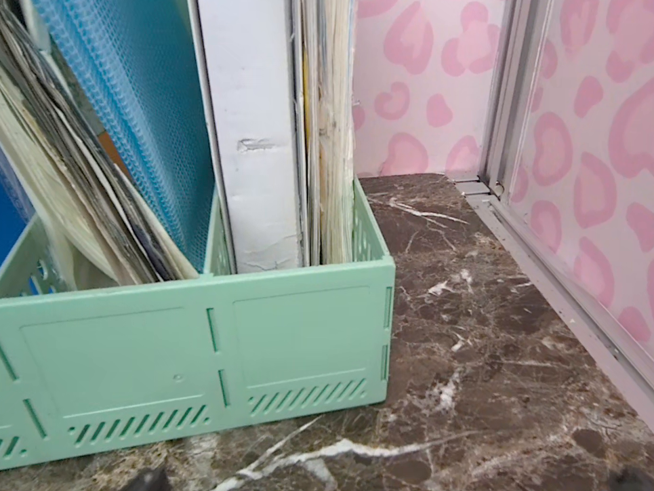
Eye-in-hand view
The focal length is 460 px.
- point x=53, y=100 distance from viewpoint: 20 centimeters.
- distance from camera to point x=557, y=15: 41 centimeters.
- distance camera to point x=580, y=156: 40 centimeters.
